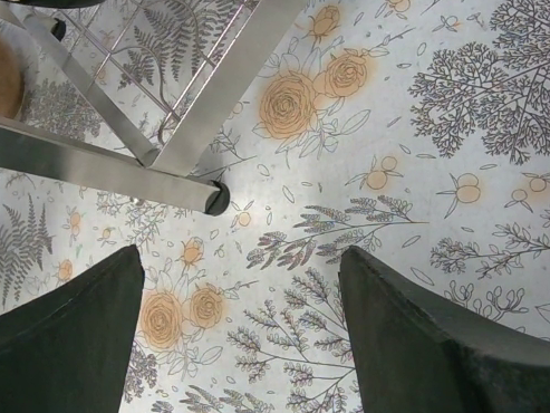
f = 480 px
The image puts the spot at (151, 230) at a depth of 35.2 cm.
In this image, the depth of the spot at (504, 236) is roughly 23.6 cm.
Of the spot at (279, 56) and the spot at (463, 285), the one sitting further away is the spot at (279, 56).
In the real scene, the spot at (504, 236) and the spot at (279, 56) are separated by 17.2 cm, point to point.
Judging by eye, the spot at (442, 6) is 26.4 cm from the camera.
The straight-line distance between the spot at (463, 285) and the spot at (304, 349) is 9.5 cm.
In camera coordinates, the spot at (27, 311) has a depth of 9.1 cm.
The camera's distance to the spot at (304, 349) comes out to 28.1 cm.
